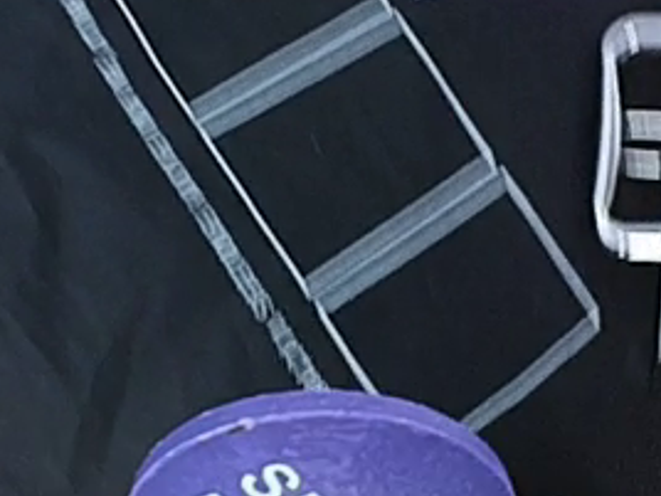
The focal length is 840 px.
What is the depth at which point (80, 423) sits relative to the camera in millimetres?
275

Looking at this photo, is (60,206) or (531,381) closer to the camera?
(60,206)

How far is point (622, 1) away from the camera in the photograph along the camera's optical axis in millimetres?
362

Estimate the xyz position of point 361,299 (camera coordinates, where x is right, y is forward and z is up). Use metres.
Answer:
(0.011, 0.307, -0.019)

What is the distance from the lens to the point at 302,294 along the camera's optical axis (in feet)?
0.992

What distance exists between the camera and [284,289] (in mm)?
301

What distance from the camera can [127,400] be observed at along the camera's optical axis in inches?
11.06

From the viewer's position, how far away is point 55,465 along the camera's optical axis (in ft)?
0.889

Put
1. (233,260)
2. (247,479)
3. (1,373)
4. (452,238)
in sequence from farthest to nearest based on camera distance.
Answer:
(452,238)
(233,260)
(1,373)
(247,479)

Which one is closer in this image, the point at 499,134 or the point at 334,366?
the point at 334,366

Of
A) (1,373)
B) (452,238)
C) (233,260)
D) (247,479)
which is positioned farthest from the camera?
(452,238)

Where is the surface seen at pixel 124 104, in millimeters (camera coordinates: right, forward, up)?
(-76, 299, 52)

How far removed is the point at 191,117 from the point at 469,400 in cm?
14.8

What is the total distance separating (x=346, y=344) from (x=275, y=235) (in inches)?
1.84

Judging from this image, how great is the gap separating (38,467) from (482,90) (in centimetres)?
22.3

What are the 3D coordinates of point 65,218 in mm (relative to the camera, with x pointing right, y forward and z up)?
(-93, 287, 9)

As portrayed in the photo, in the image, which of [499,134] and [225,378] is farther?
[499,134]

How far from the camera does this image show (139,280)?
28.9 centimetres

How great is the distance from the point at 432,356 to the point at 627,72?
15.4 cm

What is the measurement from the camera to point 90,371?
279mm

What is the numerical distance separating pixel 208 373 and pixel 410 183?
0.105 m

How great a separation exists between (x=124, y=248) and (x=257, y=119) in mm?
69

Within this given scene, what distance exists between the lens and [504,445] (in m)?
0.309
